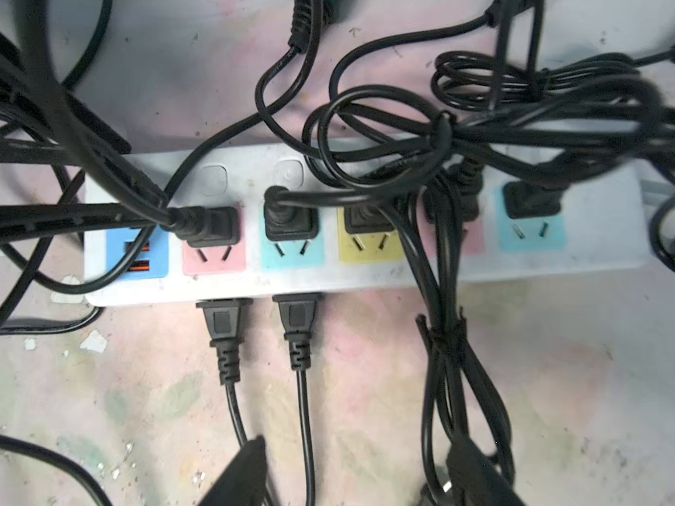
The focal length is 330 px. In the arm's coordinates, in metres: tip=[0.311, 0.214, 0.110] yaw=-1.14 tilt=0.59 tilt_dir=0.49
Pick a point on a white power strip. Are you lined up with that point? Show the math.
White power strip: at (597, 224)
Where the gripper would land: (355, 375)
Gap right in the picture: about 0.129 m
Gap up in the picture: about 0.079 m
Picture right, in the arm's axes = (cos(yaw), sin(yaw)) = (cos(-1.14), sin(-1.14)) = (0.418, -0.909)
Picture up, in the arm's axes = (-sin(yaw), cos(yaw)) = (0.909, 0.418)
Move = gap right * picture right + gap up * picture up = 0.129 * (0.418, -0.909) + 0.079 * (0.909, 0.418) = (0.126, -0.084) m
New position = tip + move = (0.311, 0.214) + (0.126, -0.084) = (0.437, 0.130) m
Distance to move = sqrt(0.126^2 + (-0.084)^2) = 0.151 m
Lined up (within 0.02 m)? 0.151 >= 0.02, so no
